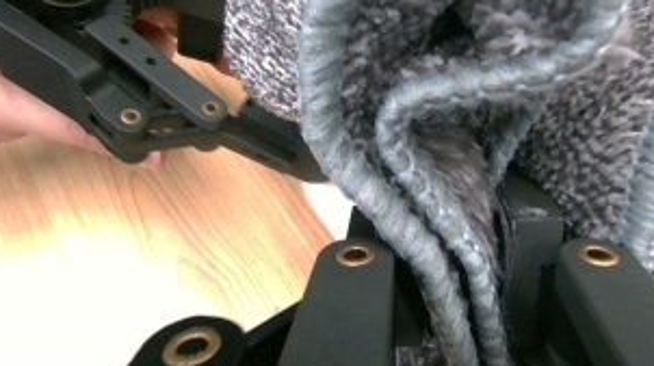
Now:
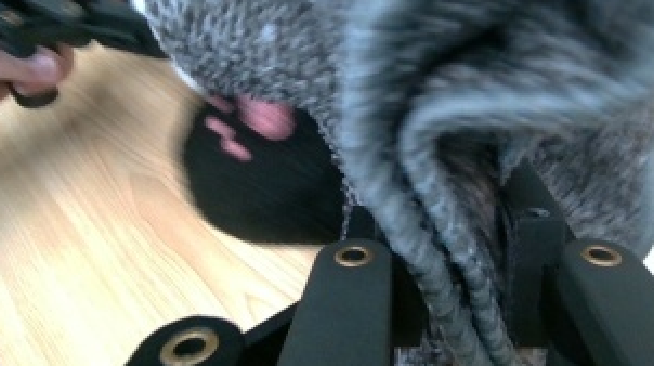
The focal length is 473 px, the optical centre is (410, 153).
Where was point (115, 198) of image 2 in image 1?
[151, 280]
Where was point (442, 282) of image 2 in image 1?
moved
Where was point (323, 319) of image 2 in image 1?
on the gripper
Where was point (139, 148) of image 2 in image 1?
[195, 218]
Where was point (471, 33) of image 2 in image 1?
moved
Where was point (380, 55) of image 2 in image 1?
moved
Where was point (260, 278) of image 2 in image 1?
out of view
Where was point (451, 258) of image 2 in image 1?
moved
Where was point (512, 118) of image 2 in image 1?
moved
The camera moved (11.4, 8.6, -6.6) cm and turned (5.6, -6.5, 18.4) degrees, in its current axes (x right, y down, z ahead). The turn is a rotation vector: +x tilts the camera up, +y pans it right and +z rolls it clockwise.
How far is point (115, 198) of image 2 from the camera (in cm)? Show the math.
Same point in image 1: (151, 280)
Lens distortion: small
With the camera's turn undone = (151, 280) rotated by (-5.6, 6.5, -18.4) degrees = (267, 390)
Disparity in y = 390 − 198 = 192 px
Pixels from centre = 390 − 153 = 237 px
Depth = (focal length × move down − pixels from centre × move ahead) / disparity = (473 × 8.6 − 237 × (-6.6)) / 192 = (4067.8 − (-1564.2)) / 192 = 5632 / 192 = 29.3 cm
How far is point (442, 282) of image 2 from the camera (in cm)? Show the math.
Same point in image 1: it moved, so can't triangulate
Estimated depth ≈ 7.6 cm
